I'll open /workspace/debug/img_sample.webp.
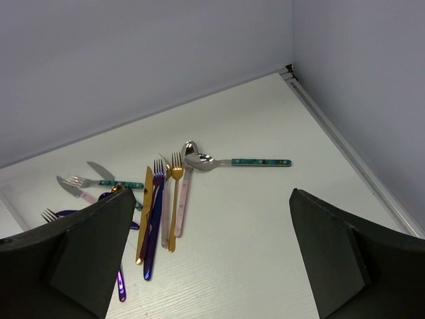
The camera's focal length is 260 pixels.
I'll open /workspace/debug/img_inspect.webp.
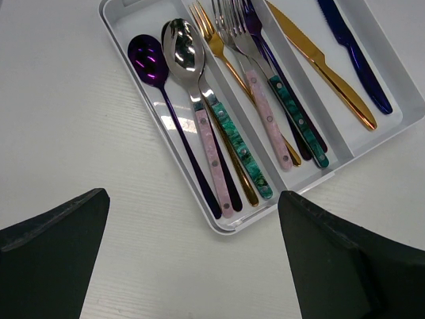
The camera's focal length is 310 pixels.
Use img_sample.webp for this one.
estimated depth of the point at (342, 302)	88 millimeters
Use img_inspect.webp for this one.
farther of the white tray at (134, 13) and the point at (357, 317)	the white tray at (134, 13)
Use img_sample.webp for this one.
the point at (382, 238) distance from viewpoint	75 millimeters
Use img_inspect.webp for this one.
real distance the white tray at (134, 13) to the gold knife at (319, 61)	217 millimeters
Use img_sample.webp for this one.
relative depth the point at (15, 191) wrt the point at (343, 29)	201 millimeters
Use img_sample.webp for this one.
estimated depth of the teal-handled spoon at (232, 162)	523 millimeters
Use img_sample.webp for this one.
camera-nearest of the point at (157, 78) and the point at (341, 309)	the point at (341, 309)
